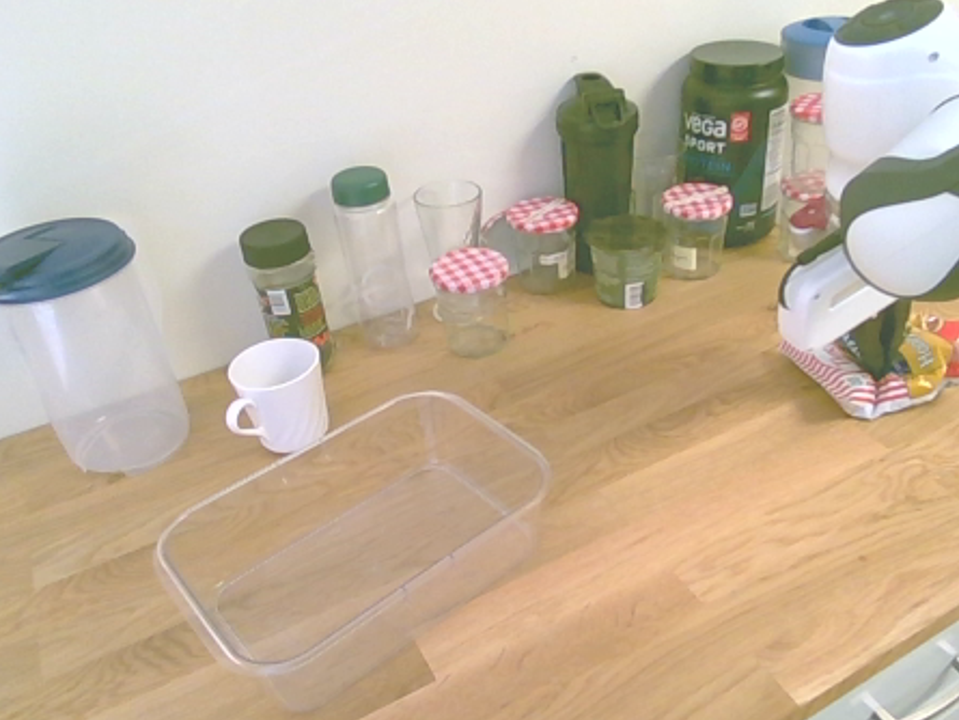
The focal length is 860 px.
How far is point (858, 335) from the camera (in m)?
0.772
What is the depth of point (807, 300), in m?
0.674
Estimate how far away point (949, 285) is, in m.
0.511
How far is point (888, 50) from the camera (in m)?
0.545
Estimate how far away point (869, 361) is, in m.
0.792
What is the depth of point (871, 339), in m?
0.758
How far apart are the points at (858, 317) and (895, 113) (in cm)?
19.4
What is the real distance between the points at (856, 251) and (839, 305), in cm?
16.3
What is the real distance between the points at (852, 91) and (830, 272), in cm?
14.5
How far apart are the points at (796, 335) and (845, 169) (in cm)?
14.0
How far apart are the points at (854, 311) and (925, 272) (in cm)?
20.1
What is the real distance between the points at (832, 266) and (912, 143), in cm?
15.8
